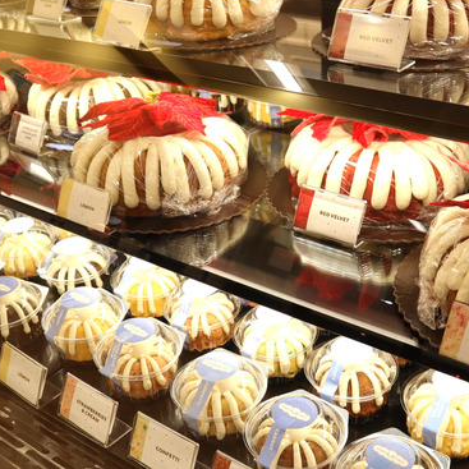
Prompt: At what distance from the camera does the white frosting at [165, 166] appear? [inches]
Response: 37.5 inches from the camera.

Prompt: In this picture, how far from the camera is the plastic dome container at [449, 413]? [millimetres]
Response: It's 951 millimetres away.

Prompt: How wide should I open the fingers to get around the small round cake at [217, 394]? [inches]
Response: Around 3.8 inches across.

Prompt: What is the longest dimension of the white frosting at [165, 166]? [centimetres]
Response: Best guess, 18.9 centimetres.

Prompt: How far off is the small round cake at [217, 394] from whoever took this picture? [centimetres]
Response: 99.6 centimetres.

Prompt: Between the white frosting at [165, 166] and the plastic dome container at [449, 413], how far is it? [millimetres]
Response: Roughly 404 millimetres in a straight line.

